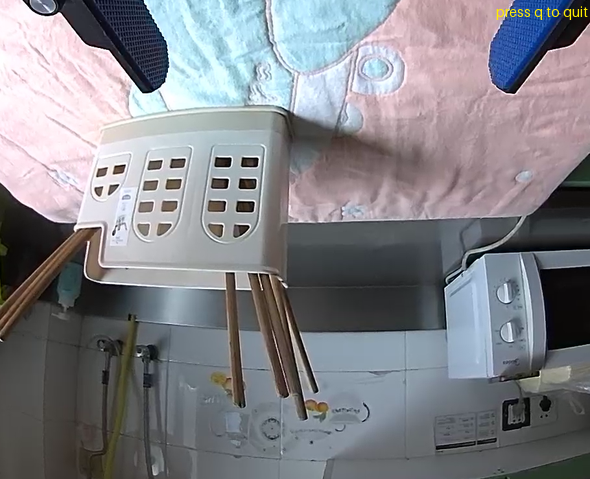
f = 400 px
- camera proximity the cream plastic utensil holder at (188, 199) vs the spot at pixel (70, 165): cream plastic utensil holder at (188, 199)
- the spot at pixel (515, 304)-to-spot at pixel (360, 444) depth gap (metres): 0.287
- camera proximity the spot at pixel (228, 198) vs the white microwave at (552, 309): spot at pixel (228, 198)
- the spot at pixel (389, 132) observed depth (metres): 0.355
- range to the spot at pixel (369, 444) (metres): 0.951
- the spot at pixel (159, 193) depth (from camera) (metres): 0.313
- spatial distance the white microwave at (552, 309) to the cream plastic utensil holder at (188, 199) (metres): 0.698
